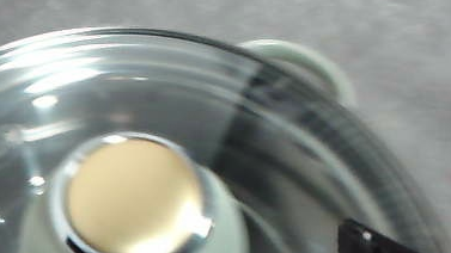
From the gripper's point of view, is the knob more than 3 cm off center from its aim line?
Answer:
no
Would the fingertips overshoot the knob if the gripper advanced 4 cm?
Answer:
yes
